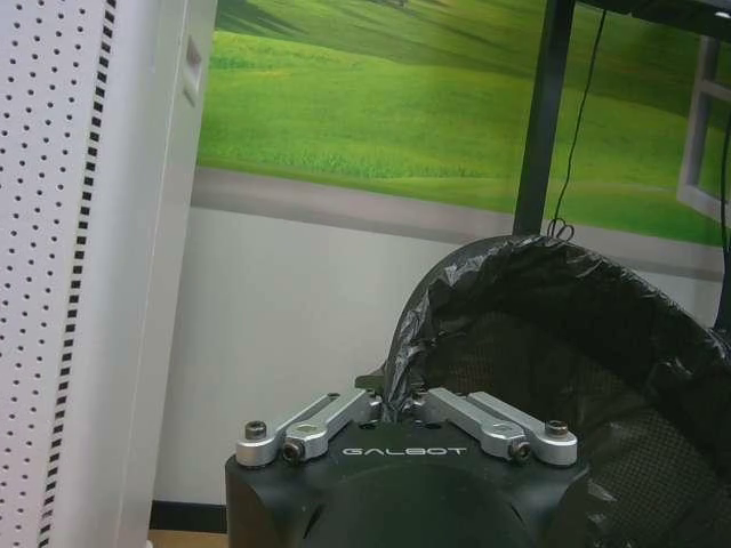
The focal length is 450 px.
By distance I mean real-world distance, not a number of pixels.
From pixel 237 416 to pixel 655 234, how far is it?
1.054 m

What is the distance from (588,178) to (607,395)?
889 millimetres

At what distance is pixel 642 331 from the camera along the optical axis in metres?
0.273

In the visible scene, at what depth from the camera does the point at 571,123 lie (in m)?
1.026

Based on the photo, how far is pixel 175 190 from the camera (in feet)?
1.993

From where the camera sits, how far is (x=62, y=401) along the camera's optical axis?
0.435m

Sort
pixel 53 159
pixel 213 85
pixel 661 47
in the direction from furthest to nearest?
pixel 661 47 → pixel 213 85 → pixel 53 159

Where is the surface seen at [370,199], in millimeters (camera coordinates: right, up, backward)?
(8, 179, -978)

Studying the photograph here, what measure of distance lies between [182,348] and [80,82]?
63.9 centimetres

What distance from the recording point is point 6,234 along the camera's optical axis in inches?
16.10

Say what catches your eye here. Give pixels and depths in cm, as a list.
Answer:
- bin [571, 378]: 29.4 cm

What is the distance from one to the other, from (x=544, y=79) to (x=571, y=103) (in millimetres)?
199

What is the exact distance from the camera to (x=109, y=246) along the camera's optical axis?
1.440 ft

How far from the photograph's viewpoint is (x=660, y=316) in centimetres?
26.5

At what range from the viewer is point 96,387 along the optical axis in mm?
447

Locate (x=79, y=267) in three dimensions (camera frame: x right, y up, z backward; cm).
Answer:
(-27.8, 1.4, -43.1)

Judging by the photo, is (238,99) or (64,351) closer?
(64,351)

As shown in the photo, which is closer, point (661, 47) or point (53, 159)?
point (53, 159)
